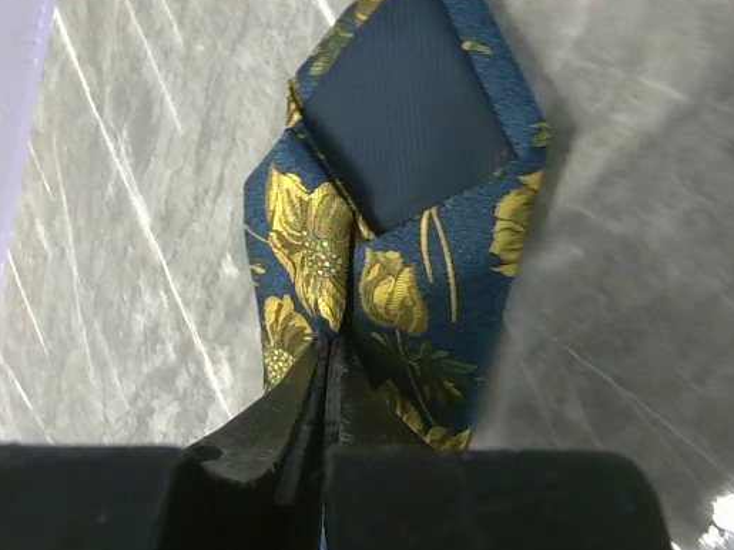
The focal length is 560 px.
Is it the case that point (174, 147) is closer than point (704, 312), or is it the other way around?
point (704, 312)

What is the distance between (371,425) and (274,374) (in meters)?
0.080

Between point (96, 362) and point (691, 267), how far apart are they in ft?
0.825

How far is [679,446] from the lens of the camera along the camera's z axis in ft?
0.344

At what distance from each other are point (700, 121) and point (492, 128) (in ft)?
0.116

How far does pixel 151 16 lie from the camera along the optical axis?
17.6cm

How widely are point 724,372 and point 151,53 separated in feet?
0.589

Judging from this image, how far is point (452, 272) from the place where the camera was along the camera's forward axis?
12.0cm

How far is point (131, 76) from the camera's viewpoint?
0.625ft

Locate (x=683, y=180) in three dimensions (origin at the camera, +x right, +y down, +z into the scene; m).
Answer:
(0.053, -0.016, 0.095)

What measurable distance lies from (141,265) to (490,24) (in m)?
0.160

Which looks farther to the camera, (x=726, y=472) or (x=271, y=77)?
(x=271, y=77)

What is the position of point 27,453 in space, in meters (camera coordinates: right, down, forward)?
(-0.021, 0.011, 0.033)

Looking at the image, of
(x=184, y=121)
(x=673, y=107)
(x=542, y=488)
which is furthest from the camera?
(x=184, y=121)

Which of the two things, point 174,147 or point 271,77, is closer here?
point 271,77

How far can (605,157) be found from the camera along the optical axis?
102mm

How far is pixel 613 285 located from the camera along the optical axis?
106 mm

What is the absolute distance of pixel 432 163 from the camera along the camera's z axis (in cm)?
12.1

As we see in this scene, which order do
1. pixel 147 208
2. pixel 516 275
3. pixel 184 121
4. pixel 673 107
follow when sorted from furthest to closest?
pixel 147 208, pixel 184 121, pixel 516 275, pixel 673 107

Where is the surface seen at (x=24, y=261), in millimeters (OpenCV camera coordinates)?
(-182, -7, 291)

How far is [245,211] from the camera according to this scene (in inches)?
6.29

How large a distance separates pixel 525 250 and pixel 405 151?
0.034m

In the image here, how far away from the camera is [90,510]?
0.102 ft
